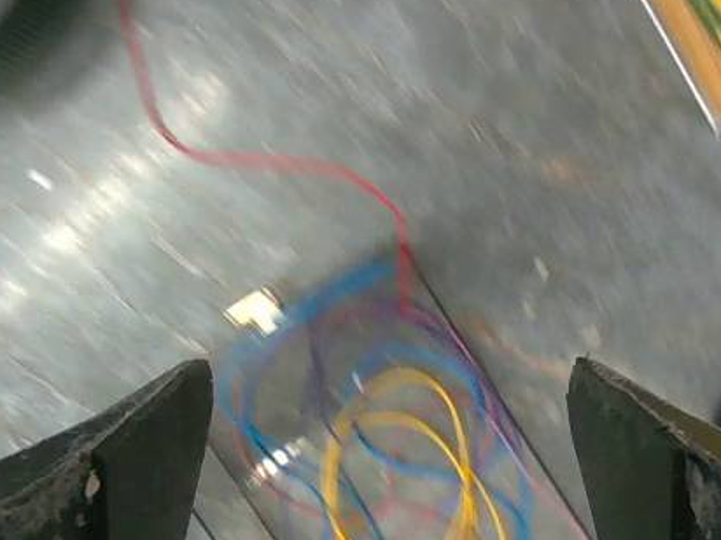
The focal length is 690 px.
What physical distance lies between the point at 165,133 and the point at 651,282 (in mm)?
287

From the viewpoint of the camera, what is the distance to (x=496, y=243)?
38.4 cm

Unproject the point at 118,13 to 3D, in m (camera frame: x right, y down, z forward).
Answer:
(-0.135, -0.144, 0.394)

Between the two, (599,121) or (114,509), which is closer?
(114,509)

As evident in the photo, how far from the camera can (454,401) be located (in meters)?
0.385

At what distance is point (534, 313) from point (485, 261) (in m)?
0.041

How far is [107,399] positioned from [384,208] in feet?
0.637

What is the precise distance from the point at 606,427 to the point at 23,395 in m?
0.372

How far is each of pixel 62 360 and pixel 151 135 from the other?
5.50 inches

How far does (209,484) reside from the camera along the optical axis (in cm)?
39.8

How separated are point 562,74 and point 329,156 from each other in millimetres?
138

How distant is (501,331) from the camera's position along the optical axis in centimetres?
38.4

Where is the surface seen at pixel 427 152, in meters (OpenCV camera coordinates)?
(0.038, -0.065, 0.385)

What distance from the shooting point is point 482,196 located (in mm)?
383

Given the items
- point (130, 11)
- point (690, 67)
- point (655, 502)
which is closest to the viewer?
point (655, 502)

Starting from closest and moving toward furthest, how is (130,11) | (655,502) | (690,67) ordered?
(655,502)
(690,67)
(130,11)

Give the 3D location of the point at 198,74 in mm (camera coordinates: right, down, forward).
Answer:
(-90, -110, 392)

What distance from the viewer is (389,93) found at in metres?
0.385

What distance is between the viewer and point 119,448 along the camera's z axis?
10.3 cm

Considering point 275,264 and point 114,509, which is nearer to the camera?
point 114,509

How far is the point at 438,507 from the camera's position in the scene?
15.23 inches

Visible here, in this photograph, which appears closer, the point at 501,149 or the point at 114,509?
the point at 114,509

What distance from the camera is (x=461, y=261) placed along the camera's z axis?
38.5 centimetres
